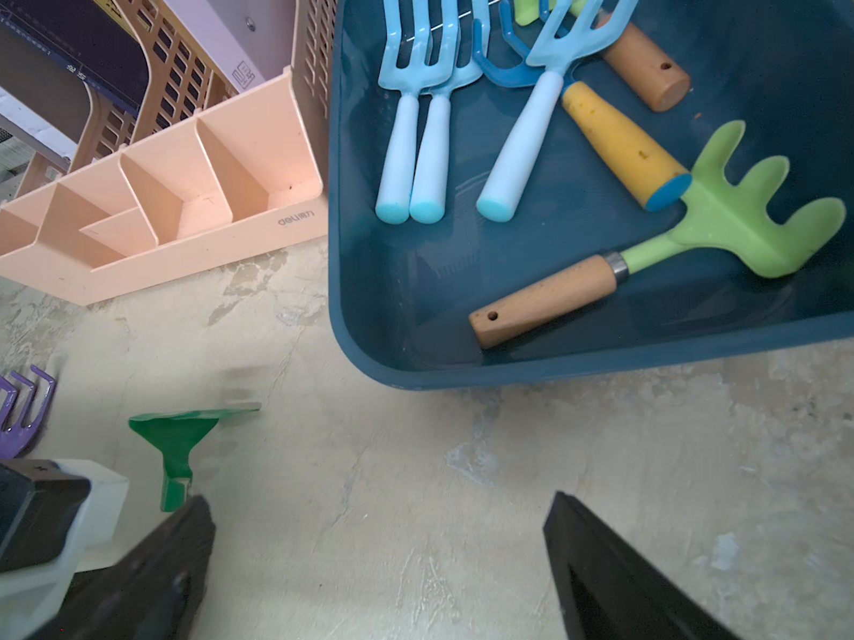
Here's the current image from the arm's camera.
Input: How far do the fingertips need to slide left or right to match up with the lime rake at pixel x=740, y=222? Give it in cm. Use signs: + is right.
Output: +18.8
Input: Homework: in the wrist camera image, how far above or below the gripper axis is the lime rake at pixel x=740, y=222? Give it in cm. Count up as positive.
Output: +4.6
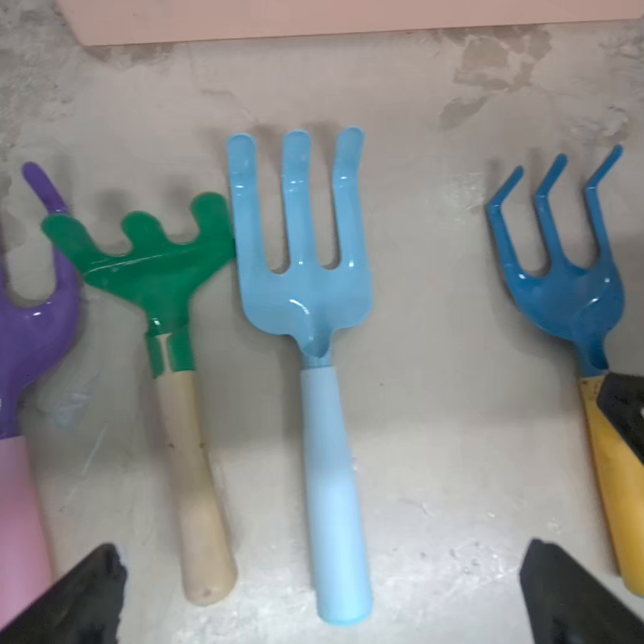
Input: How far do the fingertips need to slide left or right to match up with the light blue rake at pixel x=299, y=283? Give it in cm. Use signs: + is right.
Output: -1.6
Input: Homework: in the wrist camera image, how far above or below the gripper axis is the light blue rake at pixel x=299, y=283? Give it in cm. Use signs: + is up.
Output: +1.8
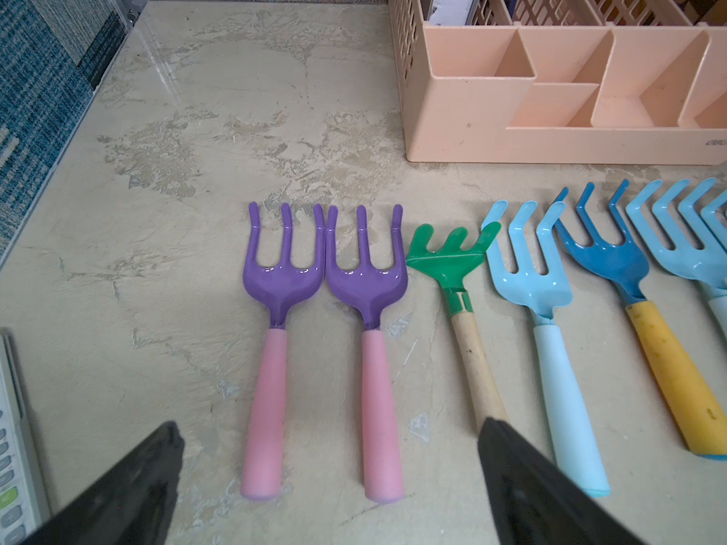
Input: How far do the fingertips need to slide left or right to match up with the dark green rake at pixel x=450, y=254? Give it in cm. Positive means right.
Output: +10.2
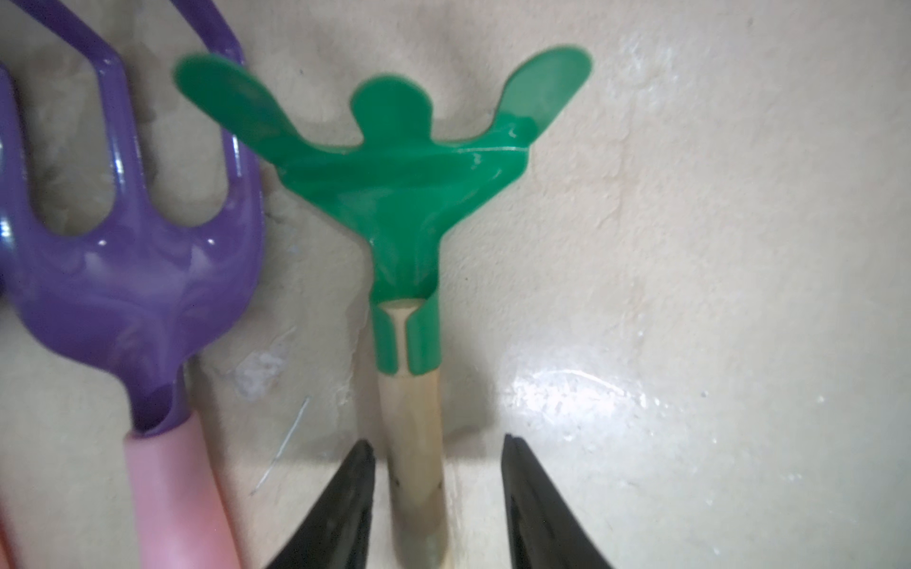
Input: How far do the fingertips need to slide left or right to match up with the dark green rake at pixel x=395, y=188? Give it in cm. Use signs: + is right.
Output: -1.3
